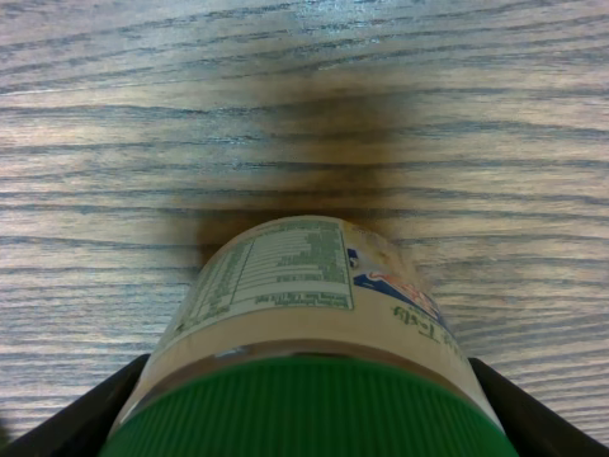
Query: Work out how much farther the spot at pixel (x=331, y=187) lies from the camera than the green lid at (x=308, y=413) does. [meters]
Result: 0.054 m
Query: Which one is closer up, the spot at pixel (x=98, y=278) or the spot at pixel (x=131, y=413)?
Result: the spot at pixel (x=131, y=413)
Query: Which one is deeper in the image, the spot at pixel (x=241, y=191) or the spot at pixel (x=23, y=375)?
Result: the spot at pixel (x=23, y=375)
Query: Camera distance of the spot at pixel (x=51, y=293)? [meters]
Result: 0.120 m
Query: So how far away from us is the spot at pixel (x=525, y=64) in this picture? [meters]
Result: 0.097 m
